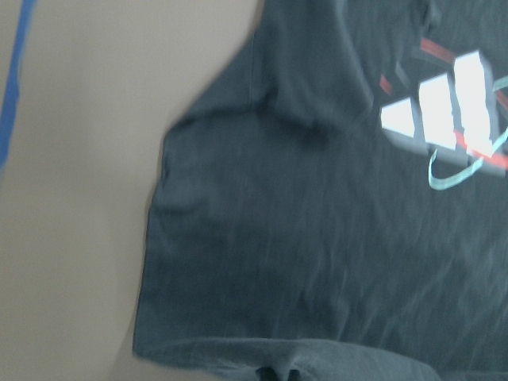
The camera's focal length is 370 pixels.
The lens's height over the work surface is 30.6 cm.
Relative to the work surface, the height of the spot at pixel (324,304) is 1.6 cm.
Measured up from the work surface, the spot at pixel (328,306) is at 1.7 cm.
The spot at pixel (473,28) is 1.7 cm above the work surface.
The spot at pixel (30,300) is 0.0 cm above the work surface.
